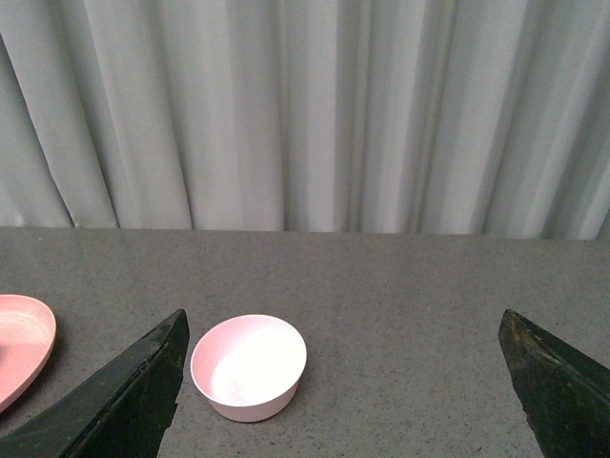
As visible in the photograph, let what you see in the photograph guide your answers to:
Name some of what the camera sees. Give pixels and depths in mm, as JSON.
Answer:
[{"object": "bowl", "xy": [258, 405], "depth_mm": 357}]

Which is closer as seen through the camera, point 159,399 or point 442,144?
point 159,399

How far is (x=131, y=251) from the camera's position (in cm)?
65.8

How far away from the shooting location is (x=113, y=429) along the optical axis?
68mm

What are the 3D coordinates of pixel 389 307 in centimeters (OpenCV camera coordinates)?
(11.7, 10.4, 53.2)

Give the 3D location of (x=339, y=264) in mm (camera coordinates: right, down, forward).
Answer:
(56, 51, 625)

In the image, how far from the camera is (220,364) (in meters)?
0.435

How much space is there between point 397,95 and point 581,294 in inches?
16.14

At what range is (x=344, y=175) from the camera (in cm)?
68.2

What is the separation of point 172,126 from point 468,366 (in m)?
0.568

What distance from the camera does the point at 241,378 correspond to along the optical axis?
1.401ft

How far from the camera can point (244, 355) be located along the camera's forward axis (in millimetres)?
451

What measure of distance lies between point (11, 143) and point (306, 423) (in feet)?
2.124

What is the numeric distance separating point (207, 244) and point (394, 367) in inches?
15.29

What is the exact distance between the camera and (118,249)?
0.664 meters

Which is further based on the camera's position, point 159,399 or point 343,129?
point 343,129

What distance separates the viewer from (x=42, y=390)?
16.33 inches
